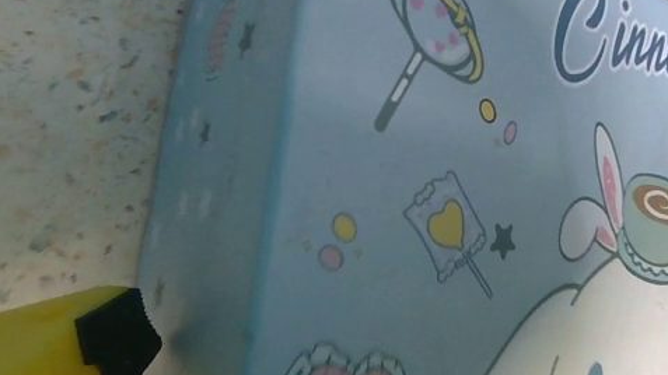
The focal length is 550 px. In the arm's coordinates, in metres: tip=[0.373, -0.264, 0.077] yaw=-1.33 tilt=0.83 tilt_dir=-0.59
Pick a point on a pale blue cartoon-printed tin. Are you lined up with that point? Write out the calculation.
Pale blue cartoon-printed tin: pixel (462, 161)
Spot straight below the gripper: (409, 318)
Offset right in the picture ≈ 0.000 m
Offset up in the picture ≈ 0.027 m
Picture right, in the arm's axes = (cos(yaw), sin(yaw)) = (cos(-1.33), sin(-1.33)) = (0.238, -0.971)
Picture up, in the arm's axes = (-sin(yaw), cos(yaw)) = (0.971, 0.238)
Move = offset right × picture right + offset up × picture up = 0.000 × (0.238, -0.971) + 0.027 × (0.971, 0.238) = (0.026, 0.006) m
Goal = tip + move = (0.373, -0.264) + (0.026, 0.006) = (0.399, -0.258) m
Length of the move = √(0.026² + 0.006²) = 0.027 m
Lined up (within 0.02 m)? 0.027 ≥ 0.02, so no
